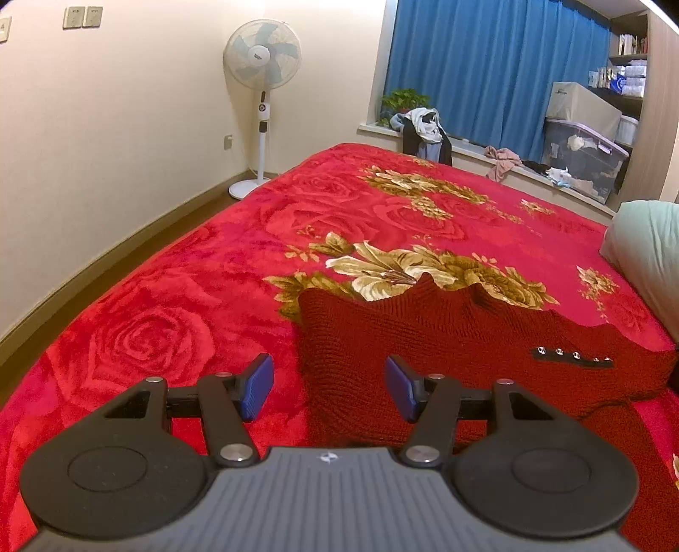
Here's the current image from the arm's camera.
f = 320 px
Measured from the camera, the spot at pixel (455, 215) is 0.77 m away.
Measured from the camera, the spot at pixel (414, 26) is 1.77 m away.
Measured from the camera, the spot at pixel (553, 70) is 1.57 m away.
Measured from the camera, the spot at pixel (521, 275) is 0.56 m away.
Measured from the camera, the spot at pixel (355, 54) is 1.50 m away.
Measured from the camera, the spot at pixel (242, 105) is 1.65 m away.
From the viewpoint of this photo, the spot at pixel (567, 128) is 1.52 m away.
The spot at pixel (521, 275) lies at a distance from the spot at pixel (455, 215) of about 0.28 m.
